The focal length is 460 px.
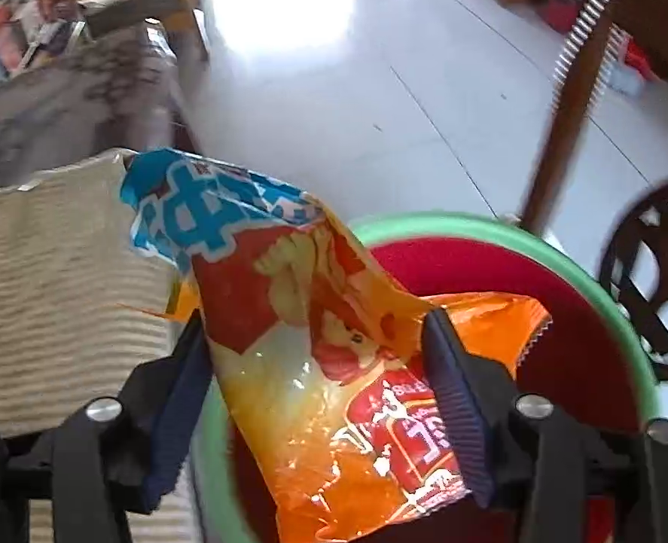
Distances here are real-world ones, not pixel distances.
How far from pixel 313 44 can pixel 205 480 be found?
2.070 m

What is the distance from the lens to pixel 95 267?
1.139 ft

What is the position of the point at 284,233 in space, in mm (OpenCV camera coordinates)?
(-12, -9, 111)

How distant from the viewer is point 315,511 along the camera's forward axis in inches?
5.04

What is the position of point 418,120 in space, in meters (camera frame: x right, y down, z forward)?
(0.297, -0.517, 1.533)

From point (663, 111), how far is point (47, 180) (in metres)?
1.985

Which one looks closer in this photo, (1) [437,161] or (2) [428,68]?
(1) [437,161]

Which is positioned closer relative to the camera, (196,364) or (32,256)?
(196,364)

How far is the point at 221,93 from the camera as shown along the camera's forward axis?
178.0 centimetres

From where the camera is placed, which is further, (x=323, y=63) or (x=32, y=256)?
(x=323, y=63)

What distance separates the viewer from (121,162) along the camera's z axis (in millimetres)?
415

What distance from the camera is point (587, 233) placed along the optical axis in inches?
46.87

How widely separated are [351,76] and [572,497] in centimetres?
186.7

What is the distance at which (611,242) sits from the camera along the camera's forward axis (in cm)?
38.6

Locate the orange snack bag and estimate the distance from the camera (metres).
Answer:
[323,370], 0.122 metres

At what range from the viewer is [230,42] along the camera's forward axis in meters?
2.044

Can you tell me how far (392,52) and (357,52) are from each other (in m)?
0.157

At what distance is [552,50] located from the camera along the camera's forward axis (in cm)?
171.4
